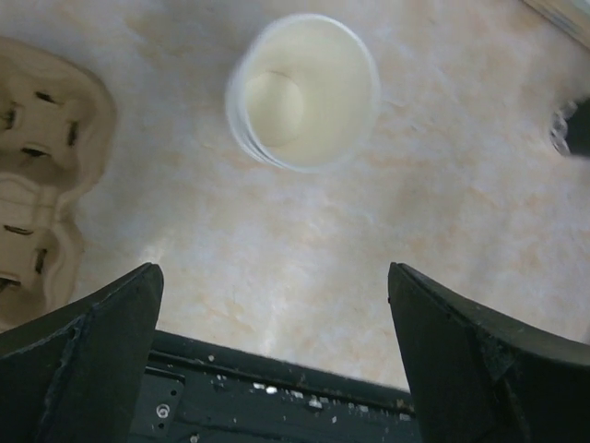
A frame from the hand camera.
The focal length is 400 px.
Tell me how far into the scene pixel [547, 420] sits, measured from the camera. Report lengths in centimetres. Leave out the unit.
6.5
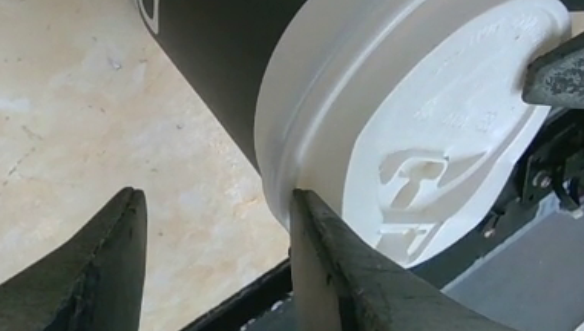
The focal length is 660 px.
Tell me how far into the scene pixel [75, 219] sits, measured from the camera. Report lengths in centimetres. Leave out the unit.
26.9
